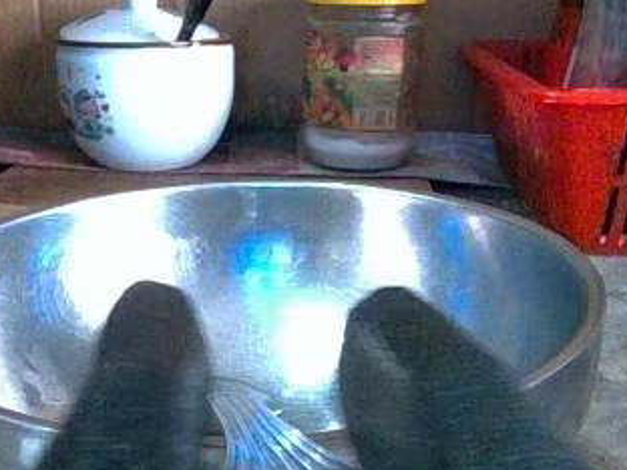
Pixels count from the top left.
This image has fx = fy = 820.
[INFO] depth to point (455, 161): 54.1 cm
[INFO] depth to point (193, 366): 7.8 cm
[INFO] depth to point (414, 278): 21.7 cm
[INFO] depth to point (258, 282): 22.6 cm
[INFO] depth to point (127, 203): 22.0 cm
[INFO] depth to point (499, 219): 20.5 cm
